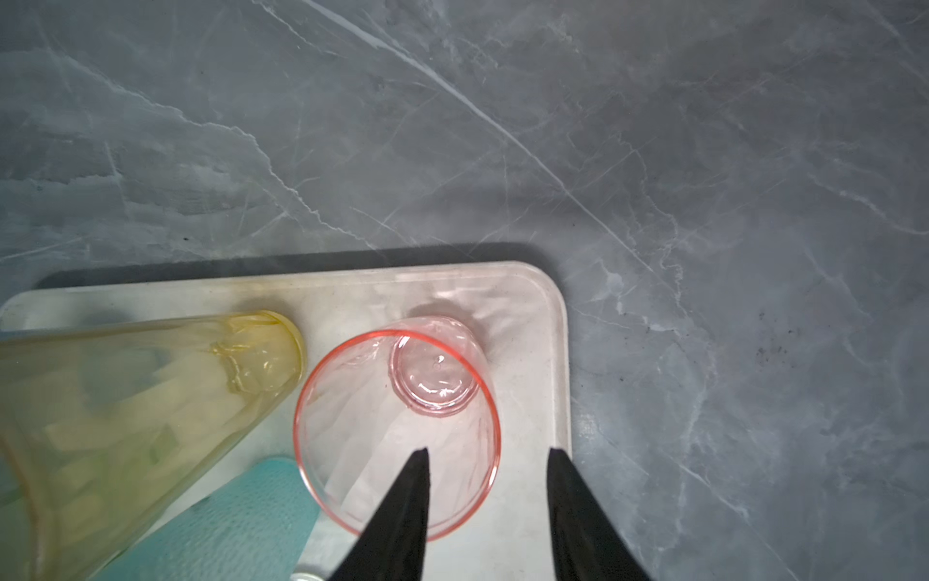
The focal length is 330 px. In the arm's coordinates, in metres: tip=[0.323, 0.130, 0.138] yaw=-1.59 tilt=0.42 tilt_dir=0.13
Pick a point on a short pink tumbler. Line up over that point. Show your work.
Short pink tumbler: pixel (398, 394)
Where the gripper would land: (494, 351)
Error right in the image ≈ -0.064 m
Error up in the image ≈ -0.027 m
Image right, in the arm's axes = (cos(yaw), sin(yaw)) = (cos(-1.59), sin(-1.59)) = (-0.019, -1.000)
Image up, in the arm's axes = (-sin(yaw), cos(yaw)) = (1.000, -0.019)
Move = error right × image right + error up × image up = -0.064 × (-0.019, -1.000) + (-0.027) × (1.000, -0.019) = (-0.026, 0.065) m
New position = tip + move = (0.323, 0.130) + (-0.026, 0.065) = (0.297, 0.195) m
Length of the move = √((-0.026)² + 0.065²) = 0.070 m
Already lined up (within 0.02 m)? 0.070 ≥ 0.02, so no
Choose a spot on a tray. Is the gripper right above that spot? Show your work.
Tray: pixel (508, 301)
Where the gripper would land: (494, 351)
Error right in the image ≈ 0.009 m
Error up in the image ≈ 0.032 m
Image right, in the arm's axes = (cos(yaw), sin(yaw)) = (cos(-1.59), sin(-1.59)) = (-0.019, -1.000)
Image up, in the arm's axes = (-sin(yaw), cos(yaw)) = (1.000, -0.019)
Move = error right × image right + error up × image up = 0.009 × (-0.019, -1.000) + 0.032 × (1.000, -0.019) = (0.032, -0.010) m
New position = tip + move = (0.323, 0.130) + (0.032, -0.010) = (0.355, 0.120) m
Length of the move = √(0.032² + (-0.010)²) = 0.034 m
Lined up (within 0.02 m)? 0.034 ≥ 0.02, so no
